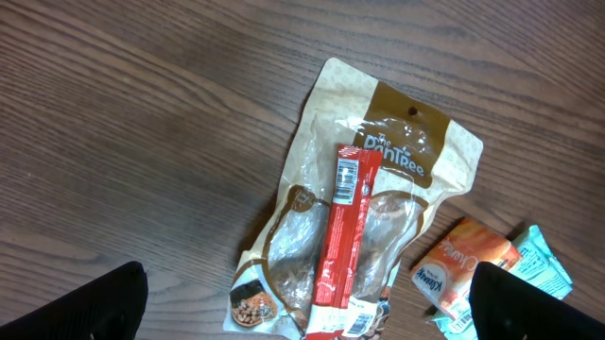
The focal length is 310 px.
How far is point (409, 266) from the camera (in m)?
0.28
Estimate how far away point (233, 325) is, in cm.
24.0
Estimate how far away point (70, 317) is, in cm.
6.5
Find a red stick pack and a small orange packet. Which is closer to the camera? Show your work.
Red stick pack: pixel (357, 160), depth ≈ 22.1 cm
Small orange packet: pixel (471, 245), depth ≈ 25.1 cm
Depths: 22.1 < 25.1
Closer to the camera: red stick pack
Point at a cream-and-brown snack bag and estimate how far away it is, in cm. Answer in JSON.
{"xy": [360, 113], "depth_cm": 23.0}
